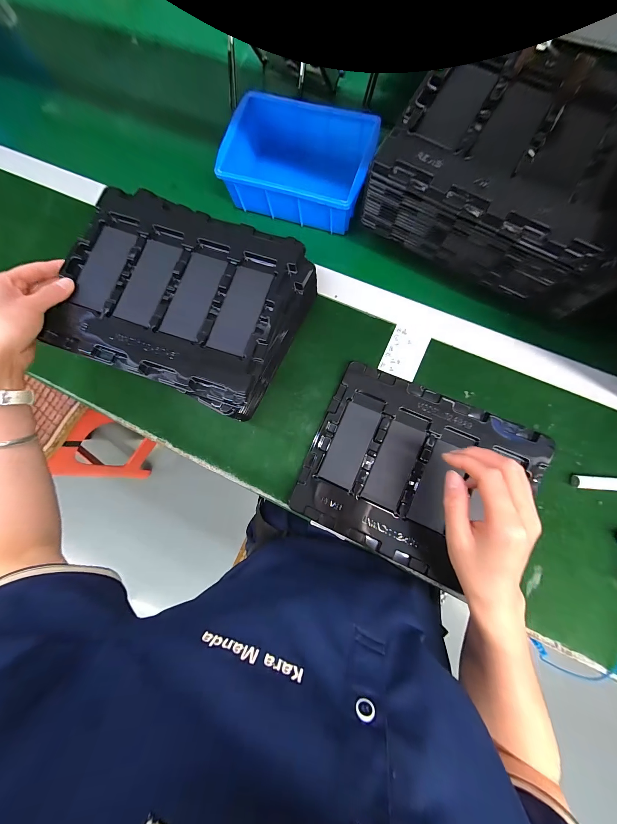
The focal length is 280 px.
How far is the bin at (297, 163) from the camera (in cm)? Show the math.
Edges: (222, 139), (366, 176)
Physical size: about 22.1 cm
Apparent size = sqrt((366 - 222)^2 + (176 - 139)^2) = 149 px
Depth = focal length * physical size / apparent size = 280 * 22.1 / 149 = 41.5 cm
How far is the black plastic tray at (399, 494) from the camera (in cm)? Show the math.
Edges: (335, 389), (536, 491)
Physical size: about 29.2 cm
Apparent size = sqrt((536 - 335)^2 + (491 - 389)^2) = 225 px
Depth = focal length * physical size / apparent size = 280 * 29.2 / 225 = 36.3 cm
